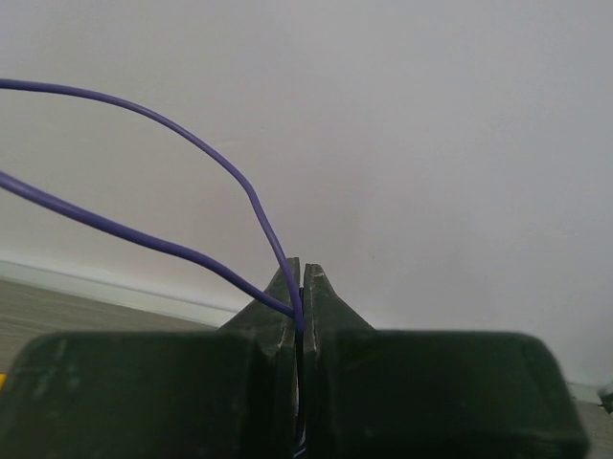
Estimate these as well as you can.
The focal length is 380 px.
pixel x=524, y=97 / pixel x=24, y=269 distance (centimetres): 55.7
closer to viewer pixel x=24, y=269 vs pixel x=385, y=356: pixel x=385, y=356
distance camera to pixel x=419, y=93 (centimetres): 28.5
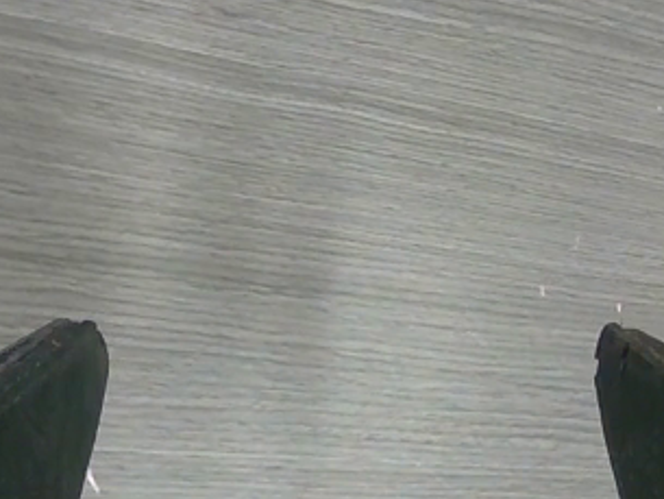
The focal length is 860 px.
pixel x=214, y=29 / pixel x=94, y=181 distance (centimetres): 6.1
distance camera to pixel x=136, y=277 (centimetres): 27.0
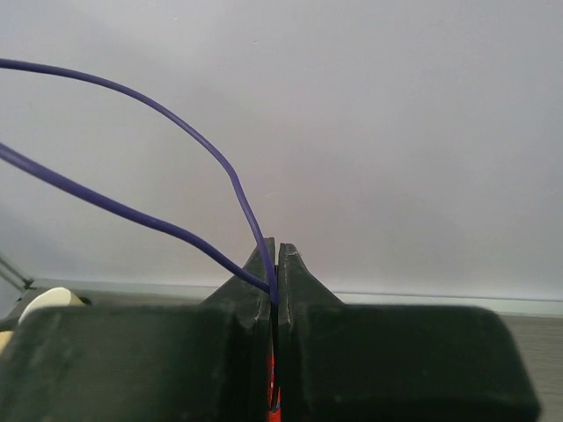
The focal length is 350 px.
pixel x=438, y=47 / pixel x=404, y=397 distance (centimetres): 33.7
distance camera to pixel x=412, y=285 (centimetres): 53.7
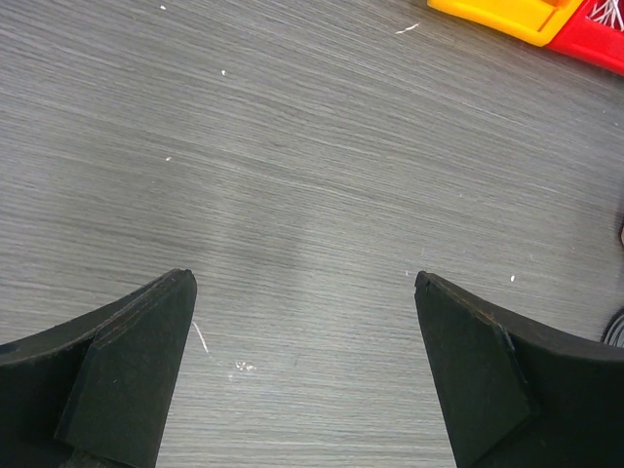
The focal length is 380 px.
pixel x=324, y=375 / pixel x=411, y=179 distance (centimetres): 17.2
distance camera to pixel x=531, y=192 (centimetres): 35.8
